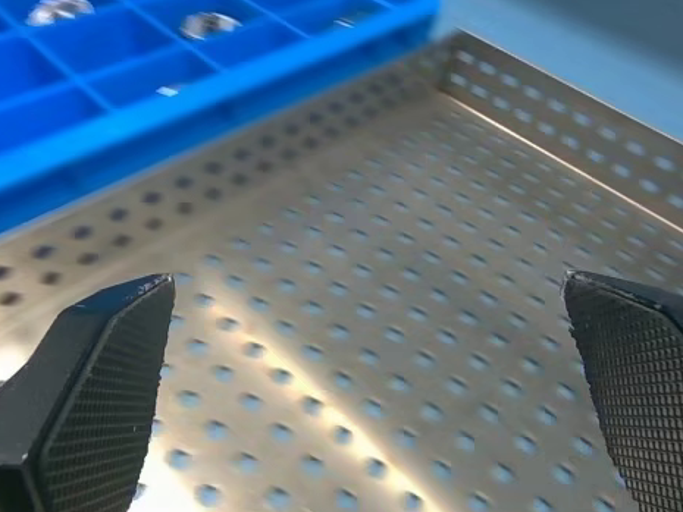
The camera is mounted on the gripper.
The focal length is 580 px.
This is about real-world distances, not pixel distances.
**Question:** How much distance lies between the spot at pixel <485, 97> and the spot at pixel <504, 273>, point to point?
**Answer:** ~129 mm

**Question:** Quick one: the spot at pixel <655, 461> or the spot at pixel <485, 97>, which is farther out from the camera?
**Answer:** the spot at pixel <485, 97>

**Question:** Distance between the spot at pixel <655, 461> and the spot at pixel <517, 380> please
**Answer:** ~168 mm

**Question:** which is nearer, the spot at pixel <5, 420> or the spot at pixel <504, 273>
**Answer:** the spot at pixel <5, 420>

**Question:** camera to the spot at pixel <68, 78> distance pls
**Answer:** ~287 mm

**Question:** Along the viewing direction, how far away is the spot at pixel <539, 354>?
**Answer:** ~255 mm

